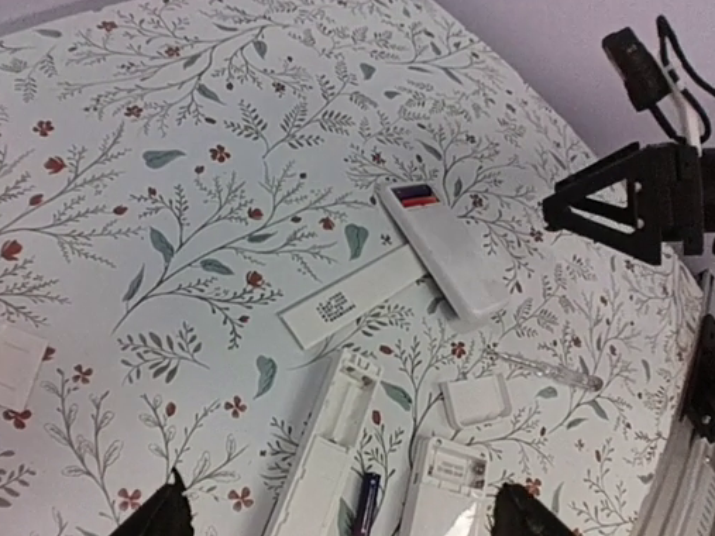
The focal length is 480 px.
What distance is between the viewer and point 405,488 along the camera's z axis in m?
0.286

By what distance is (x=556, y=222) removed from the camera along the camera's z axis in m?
0.279

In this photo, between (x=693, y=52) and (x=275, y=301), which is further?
(x=693, y=52)

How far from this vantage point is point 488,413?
0.335 m

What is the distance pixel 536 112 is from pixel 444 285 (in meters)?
0.385

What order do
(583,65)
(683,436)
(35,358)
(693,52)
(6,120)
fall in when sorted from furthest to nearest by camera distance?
(583,65), (693,52), (683,436), (6,120), (35,358)

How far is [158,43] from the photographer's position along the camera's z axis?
1.277 ft

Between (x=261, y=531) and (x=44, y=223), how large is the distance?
23.5 centimetres

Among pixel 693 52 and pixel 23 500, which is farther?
pixel 693 52

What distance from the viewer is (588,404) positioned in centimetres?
38.5

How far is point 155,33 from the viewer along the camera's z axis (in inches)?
15.57

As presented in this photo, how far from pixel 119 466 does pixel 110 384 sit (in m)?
0.047

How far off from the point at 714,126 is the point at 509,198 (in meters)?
0.367

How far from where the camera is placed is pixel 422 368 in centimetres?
33.5

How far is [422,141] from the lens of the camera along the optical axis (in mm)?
462

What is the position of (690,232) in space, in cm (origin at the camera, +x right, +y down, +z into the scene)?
(19.5, -2.1, 23.6)

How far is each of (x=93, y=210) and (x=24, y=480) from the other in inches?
7.02

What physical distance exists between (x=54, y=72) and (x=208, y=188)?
0.182 meters

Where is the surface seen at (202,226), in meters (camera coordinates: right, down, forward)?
(-0.106, -0.029, 0.319)

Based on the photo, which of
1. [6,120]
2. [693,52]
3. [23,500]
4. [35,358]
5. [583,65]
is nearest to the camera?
[23,500]

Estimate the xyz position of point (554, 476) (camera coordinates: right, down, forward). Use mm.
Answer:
(156, 163, 334)

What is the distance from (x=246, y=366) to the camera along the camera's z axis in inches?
11.20

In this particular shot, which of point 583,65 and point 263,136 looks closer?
point 263,136
